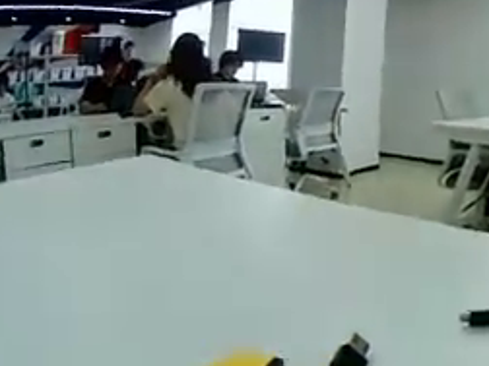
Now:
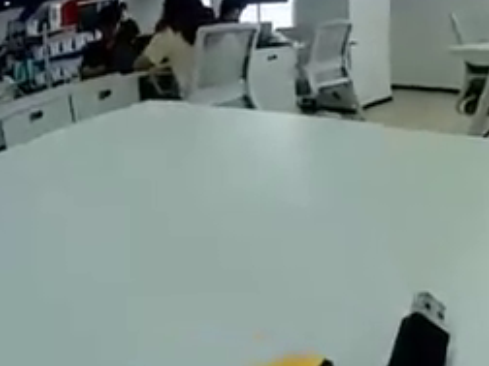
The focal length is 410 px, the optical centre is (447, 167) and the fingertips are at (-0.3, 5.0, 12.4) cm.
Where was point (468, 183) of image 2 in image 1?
[409, 261]
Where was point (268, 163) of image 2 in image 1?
[242, 225]
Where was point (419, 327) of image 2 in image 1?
[346, 354]
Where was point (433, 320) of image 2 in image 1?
[358, 351]
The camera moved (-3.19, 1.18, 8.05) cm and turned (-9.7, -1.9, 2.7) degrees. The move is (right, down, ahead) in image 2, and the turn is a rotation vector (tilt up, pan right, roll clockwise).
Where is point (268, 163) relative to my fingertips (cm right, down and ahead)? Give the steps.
In image 1: (242, 225)
Lens distortion: too large to triangulate
Depth by eye ~ 31.6 cm
Right of the camera ~ -14.8 cm
Down from the camera ~ -0.3 cm
From the fingertips = (right, down, depth) - fingertips = (-14.8, -0.3, 31.6) - (-0.3, 5.0, 12.4) = (-14.5, -5.3, 19.2) cm
Would closing now pinch that exact spot? no
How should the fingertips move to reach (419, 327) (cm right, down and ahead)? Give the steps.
In image 1: (346, 354)
Lens distortion: too large to triangulate
Depth by eye ~ 12.2 cm
Right of the camera ~ -0.9 cm
Down from the camera ~ 5.0 cm
From the fingertips = (right, down, depth) - fingertips = (-0.9, 5.0, 12.2) - (-0.3, 5.0, 12.4) = (-0.6, 0.0, -0.2) cm
Would closing now pinch that exact spot? yes
